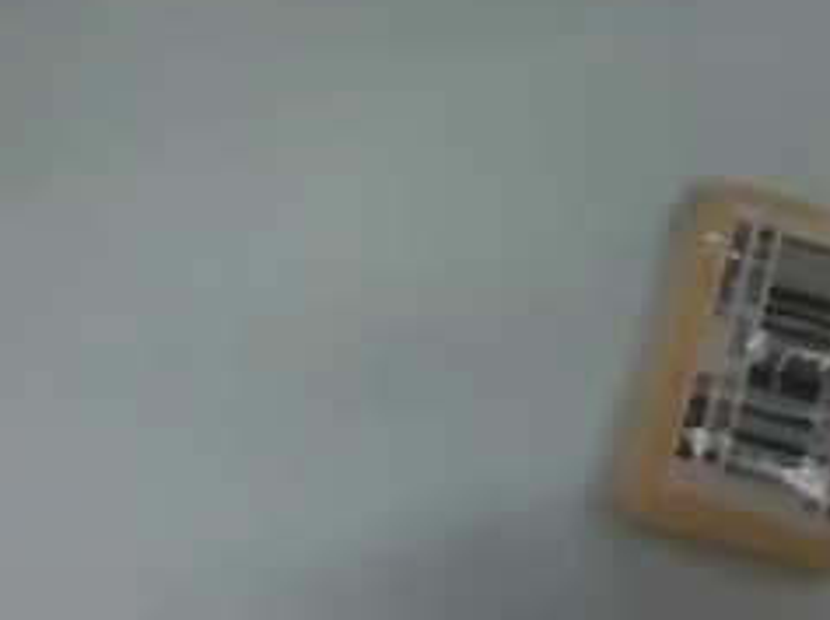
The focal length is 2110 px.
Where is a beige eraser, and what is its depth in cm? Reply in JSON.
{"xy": [772, 411], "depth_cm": 18.9}
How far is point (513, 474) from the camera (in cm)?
19.8
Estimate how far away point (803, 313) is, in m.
0.190
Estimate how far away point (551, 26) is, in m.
0.207
